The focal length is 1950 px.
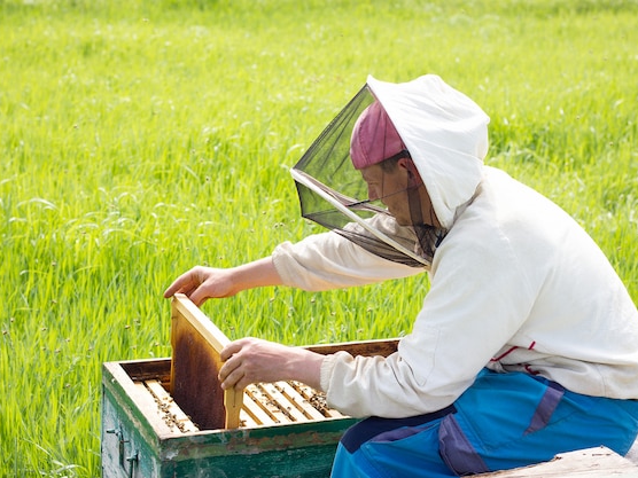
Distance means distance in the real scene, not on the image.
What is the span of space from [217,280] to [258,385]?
0.39 m

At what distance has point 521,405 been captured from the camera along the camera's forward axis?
16.8 feet

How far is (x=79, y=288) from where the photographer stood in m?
9.54

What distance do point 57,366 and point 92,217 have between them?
126 inches

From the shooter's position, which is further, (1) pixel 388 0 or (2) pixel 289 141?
(1) pixel 388 0

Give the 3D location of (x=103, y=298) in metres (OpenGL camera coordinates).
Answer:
(-1.03, -0.29, -9.33)

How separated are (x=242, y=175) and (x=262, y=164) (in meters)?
0.35

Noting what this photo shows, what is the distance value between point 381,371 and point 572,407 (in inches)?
20.5

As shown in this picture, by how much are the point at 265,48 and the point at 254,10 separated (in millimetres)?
5958

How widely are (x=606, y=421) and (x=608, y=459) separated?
1.82ft

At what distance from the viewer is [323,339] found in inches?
354

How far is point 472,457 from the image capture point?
5.05 metres

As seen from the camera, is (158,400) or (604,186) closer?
(158,400)

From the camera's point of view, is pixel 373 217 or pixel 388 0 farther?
pixel 388 0

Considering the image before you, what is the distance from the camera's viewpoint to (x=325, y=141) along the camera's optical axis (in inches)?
226

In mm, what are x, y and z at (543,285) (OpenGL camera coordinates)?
(591, -124, -5136)

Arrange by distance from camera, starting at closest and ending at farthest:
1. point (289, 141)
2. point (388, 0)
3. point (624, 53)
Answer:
point (289, 141) < point (624, 53) < point (388, 0)

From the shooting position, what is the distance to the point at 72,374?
8.08m

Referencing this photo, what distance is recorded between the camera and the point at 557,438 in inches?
204

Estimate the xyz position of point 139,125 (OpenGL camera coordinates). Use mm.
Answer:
(-1368, 866, -14844)

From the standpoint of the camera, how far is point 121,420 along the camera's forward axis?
6133 millimetres

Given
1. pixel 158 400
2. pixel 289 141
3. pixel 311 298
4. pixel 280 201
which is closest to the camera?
pixel 158 400

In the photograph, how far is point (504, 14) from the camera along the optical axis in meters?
31.6
